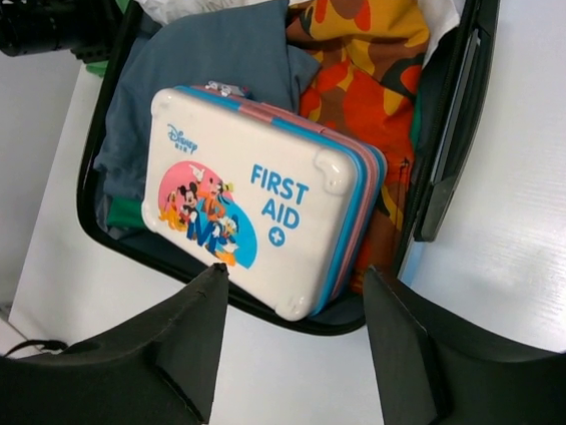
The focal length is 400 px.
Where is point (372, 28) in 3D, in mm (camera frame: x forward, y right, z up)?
(293, 67, 139)

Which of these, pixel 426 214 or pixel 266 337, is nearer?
pixel 426 214

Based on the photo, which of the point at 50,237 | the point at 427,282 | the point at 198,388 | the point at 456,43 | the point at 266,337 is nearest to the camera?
the point at 198,388

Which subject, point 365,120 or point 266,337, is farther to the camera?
point 266,337

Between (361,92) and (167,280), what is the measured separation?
37.3cm

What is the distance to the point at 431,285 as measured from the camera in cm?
36.5

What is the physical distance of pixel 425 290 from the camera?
36.7cm

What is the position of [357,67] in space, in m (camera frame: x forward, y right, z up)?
(0.334, 0.064, 0.124)

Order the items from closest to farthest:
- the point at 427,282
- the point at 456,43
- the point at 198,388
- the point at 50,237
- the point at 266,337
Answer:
the point at 198,388 → the point at 456,43 → the point at 427,282 → the point at 266,337 → the point at 50,237

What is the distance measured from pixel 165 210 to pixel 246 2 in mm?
252

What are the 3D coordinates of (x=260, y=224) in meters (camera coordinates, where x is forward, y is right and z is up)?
(0.307, -0.017, -0.009)

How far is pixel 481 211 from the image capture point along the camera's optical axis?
35.0cm

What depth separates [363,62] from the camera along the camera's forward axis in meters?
0.32

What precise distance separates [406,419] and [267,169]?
222 millimetres

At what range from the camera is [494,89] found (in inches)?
14.11

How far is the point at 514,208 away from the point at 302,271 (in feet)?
0.66

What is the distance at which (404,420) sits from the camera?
92 mm

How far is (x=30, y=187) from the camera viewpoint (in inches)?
32.40

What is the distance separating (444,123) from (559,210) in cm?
14.2

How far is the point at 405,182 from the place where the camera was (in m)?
0.32

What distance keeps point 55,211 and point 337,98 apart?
611mm

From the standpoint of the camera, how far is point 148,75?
0.45 metres

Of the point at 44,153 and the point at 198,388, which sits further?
the point at 44,153
